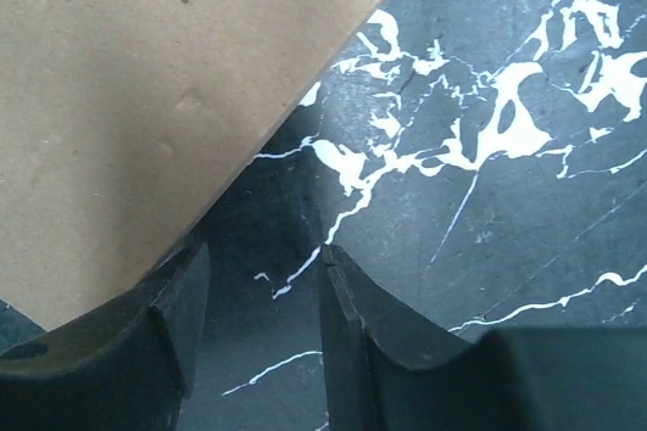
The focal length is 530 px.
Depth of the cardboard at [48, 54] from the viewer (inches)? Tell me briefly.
It's about 3.8 inches away.
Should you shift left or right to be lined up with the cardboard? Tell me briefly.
Left, as far as I can tell.
